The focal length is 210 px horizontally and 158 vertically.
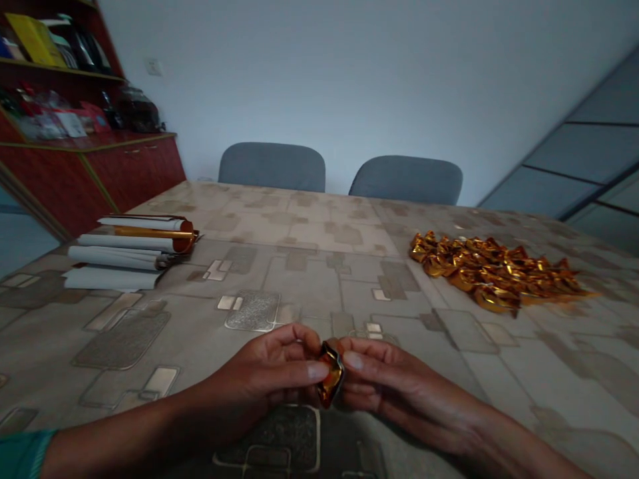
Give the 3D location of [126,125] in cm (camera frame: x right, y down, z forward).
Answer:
(-126.3, -99.2, 121.1)

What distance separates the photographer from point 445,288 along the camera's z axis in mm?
408

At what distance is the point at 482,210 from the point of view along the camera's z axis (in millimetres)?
811

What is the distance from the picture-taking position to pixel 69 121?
2.803 ft

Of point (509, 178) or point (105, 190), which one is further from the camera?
point (509, 178)

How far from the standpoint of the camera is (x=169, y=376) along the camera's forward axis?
20.5 cm

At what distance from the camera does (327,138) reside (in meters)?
1.526

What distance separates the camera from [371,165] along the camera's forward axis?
78.9cm

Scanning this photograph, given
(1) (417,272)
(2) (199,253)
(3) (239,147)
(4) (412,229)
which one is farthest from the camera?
(3) (239,147)

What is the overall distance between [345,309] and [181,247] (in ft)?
1.042

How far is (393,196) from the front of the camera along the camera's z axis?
2.636ft

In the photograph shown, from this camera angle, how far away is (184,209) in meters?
0.508

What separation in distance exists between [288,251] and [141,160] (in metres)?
1.375

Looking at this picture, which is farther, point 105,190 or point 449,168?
point 105,190

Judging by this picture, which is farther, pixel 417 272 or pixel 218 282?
pixel 417 272

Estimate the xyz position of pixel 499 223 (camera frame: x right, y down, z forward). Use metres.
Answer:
(0.552, -0.067, 0.719)

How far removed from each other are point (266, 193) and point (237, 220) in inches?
8.74

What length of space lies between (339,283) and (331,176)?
1542 millimetres

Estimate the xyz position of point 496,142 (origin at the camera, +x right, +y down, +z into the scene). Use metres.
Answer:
(1.205, -0.891, 1.577)

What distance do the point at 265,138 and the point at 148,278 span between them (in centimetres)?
172.8

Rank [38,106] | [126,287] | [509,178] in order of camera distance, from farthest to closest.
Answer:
[509,178] → [38,106] → [126,287]

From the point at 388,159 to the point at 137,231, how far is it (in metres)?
0.810

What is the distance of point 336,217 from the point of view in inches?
23.46
